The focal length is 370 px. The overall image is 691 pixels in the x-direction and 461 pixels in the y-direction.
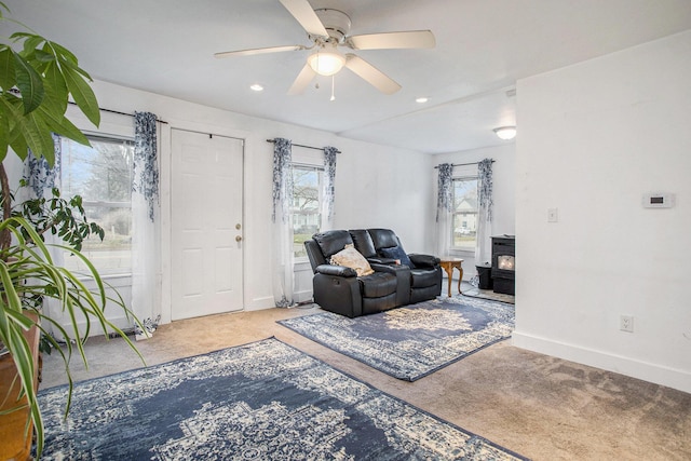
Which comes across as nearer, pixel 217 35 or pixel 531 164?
pixel 217 35

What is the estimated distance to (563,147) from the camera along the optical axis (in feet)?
10.2

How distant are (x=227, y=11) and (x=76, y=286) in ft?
7.39

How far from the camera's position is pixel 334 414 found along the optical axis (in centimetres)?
216

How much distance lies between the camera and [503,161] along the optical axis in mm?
6293

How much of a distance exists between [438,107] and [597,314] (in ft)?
8.76

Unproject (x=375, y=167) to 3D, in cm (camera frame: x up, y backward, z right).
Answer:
(107, -625, 51)

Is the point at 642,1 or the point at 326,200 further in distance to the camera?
the point at 326,200

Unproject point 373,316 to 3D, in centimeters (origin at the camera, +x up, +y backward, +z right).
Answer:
(-103, -434, 33)

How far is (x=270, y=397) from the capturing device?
93.0 inches

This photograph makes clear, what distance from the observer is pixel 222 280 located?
448 centimetres

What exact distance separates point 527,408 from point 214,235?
11.9 feet

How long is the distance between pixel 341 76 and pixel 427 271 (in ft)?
9.49

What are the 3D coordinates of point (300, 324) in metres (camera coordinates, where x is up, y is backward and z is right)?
(-1.04, -4.03, -0.49)

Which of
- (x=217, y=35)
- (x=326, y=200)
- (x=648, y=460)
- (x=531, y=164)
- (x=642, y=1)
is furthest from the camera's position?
(x=326, y=200)

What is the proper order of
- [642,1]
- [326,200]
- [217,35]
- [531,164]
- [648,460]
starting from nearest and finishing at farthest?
[648,460] < [642,1] < [217,35] < [531,164] < [326,200]

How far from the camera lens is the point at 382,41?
2.21m

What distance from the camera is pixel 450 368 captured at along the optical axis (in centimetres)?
287

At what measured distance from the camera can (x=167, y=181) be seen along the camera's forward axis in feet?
13.2

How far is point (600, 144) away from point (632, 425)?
202 cm

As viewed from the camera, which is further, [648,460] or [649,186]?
[649,186]

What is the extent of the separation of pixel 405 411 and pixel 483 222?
4.93 meters

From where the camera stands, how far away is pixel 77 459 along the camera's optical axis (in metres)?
1.75
